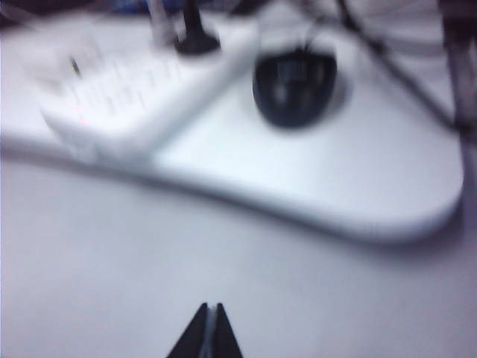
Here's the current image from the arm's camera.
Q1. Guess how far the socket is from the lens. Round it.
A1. ~24 cm

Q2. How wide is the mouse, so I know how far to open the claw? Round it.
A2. ~6 cm

